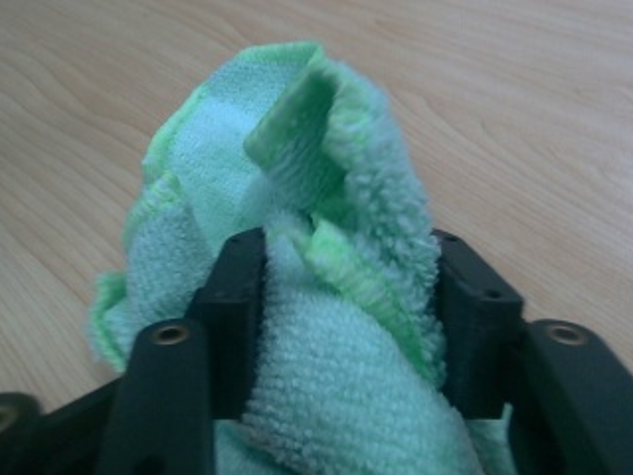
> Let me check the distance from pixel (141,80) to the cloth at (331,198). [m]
Around 0.193m.
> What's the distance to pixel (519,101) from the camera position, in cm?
Somewhere near 21.5cm.
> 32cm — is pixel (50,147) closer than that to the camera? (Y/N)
Y
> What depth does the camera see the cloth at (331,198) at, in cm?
Its depth is about 10.9cm.
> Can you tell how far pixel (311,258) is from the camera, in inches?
That's 3.5in.
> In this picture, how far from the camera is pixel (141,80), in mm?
247mm from the camera.
